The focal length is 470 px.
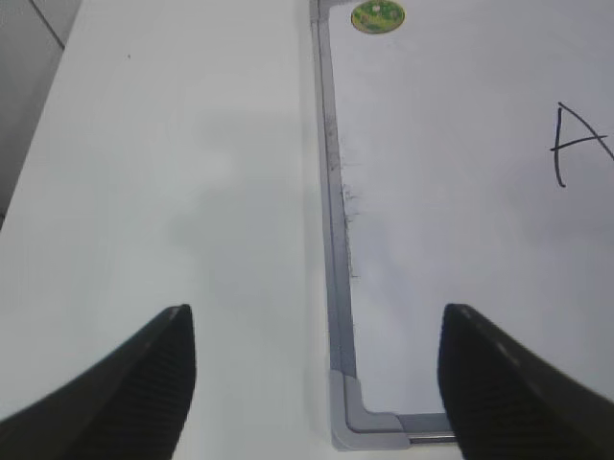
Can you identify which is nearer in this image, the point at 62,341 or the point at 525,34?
the point at 62,341

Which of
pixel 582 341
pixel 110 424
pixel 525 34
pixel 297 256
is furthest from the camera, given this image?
pixel 525 34

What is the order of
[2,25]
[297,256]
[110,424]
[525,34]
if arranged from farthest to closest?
[2,25]
[525,34]
[297,256]
[110,424]

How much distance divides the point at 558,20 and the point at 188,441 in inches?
18.98

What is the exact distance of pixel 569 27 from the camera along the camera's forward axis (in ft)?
1.47

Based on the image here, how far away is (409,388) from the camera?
0.30m

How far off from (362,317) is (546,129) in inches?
8.75

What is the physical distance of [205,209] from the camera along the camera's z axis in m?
0.40

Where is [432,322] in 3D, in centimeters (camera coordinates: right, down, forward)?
(8.6, 7.4, 32.5)

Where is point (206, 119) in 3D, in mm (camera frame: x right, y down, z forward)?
(-96, -91, 451)

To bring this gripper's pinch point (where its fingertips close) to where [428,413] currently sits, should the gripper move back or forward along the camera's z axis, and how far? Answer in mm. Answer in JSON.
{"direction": "forward", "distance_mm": 176}

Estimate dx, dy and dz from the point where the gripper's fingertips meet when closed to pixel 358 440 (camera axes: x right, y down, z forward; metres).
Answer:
(0.029, 0.106, 0.169)

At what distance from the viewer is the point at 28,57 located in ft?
2.19

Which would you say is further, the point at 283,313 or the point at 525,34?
the point at 525,34

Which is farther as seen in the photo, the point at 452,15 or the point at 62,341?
the point at 452,15

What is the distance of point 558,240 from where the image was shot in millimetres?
344

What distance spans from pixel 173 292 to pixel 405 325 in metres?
0.17

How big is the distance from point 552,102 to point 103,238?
397mm

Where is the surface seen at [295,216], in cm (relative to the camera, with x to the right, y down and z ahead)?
(-1.0, 0.1, 38.4)

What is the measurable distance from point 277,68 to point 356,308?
0.858 feet

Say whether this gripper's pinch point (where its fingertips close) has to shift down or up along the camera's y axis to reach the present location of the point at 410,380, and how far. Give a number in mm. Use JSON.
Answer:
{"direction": "down", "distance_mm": 76}

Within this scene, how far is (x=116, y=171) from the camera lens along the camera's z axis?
0.43m

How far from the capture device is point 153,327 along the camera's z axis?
0.10m

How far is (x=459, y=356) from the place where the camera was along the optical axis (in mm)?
105

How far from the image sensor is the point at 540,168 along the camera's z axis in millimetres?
376

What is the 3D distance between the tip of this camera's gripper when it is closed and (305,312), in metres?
0.23

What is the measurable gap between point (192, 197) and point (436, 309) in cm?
21.9
